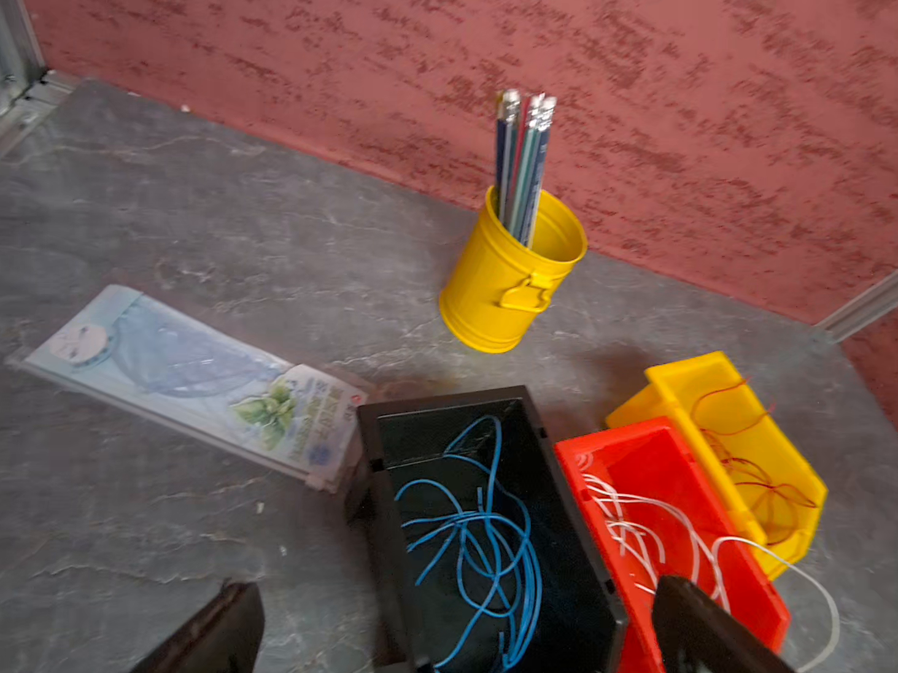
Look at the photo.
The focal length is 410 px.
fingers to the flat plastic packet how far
26.3cm
